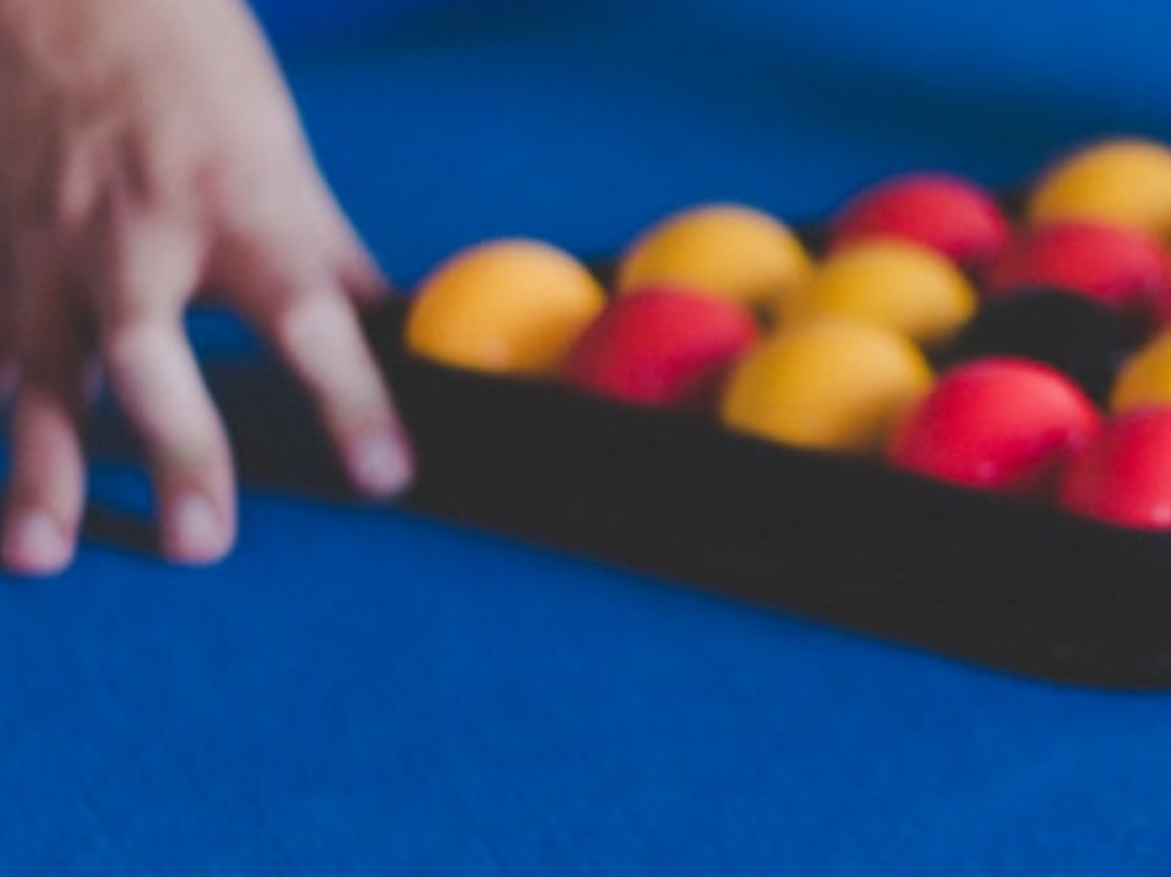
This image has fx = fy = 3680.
Question: Find the depth of the yellow billiard ball located at (826, 386). (Unit: meters)
Answer: 0.866

Question: Find the distance between the point at (868, 859) and the camera. (Unit: meters)
Answer: 0.763

Question: what is distance between the point at (337, 717) and the yellow billiard ball located at (826, 386)
(Unit: meters)
Answer: 0.139

Question: Give me the range from the camera to the point at (337, 717). (Unit: meters)
Answer: 0.810

Question: Say the depth of the point at (625, 711). (Unit: meters)
Answer: 0.809

Question: What depth does the camera see the point at (910, 495) at (meters)?
Answer: 0.829

